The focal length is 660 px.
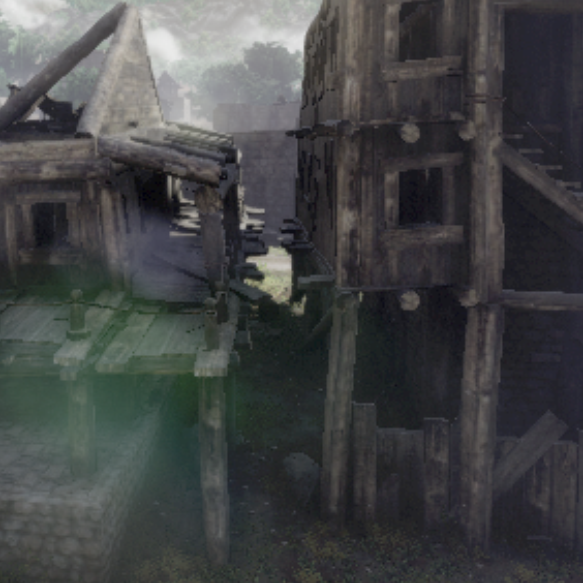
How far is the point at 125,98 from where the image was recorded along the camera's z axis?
15.0 metres

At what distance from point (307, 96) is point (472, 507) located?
11.0m

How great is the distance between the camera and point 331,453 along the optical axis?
12338 millimetres

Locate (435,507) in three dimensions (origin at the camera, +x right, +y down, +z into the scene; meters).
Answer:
(2.29, 3.53, 12.74)

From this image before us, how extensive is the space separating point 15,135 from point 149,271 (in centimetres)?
454

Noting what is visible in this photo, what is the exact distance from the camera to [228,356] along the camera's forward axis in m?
10.6

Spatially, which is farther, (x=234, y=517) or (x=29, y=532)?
(x=234, y=517)

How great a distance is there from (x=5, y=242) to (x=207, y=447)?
5.68 m

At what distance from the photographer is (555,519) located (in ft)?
41.8

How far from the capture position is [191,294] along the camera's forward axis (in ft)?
44.5

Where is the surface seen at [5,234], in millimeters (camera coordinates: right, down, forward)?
(-5737, -1120, 12509)

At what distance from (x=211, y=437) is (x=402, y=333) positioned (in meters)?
7.07

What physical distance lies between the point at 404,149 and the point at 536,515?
647 cm

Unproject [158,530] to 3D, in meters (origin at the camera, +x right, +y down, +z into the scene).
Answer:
(-2.42, 4.05, 12.17)

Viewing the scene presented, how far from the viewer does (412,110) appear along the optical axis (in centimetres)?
1139

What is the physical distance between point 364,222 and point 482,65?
3.20 meters

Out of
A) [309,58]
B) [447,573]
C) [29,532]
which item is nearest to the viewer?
[29,532]

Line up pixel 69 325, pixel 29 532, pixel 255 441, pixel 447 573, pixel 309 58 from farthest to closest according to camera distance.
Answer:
pixel 309 58 > pixel 255 441 > pixel 447 573 > pixel 69 325 > pixel 29 532

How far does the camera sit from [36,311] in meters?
11.9

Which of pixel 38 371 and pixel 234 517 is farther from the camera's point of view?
pixel 234 517

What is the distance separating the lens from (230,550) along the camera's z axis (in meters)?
11.7

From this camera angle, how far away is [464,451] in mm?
12365

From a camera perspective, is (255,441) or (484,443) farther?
(255,441)
